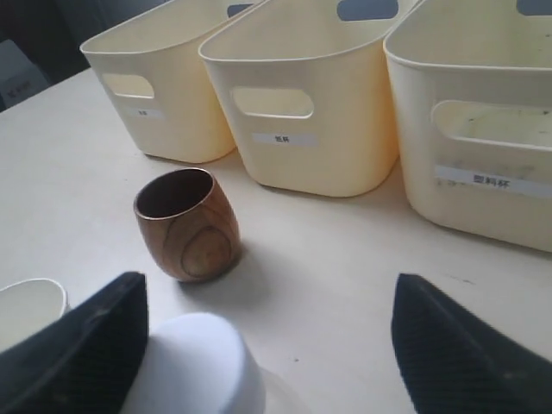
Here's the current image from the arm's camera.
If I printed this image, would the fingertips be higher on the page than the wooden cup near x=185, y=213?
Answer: no
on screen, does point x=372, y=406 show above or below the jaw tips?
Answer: below
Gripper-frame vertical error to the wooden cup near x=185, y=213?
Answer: 5 centimetres down
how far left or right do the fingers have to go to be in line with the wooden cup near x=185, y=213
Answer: 6 centimetres left
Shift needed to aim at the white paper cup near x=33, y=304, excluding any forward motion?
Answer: 15 centimetres left, 10 centimetres down
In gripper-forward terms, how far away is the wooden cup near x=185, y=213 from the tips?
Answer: 18 centimetres
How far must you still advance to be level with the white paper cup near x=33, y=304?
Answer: 13 centimetres
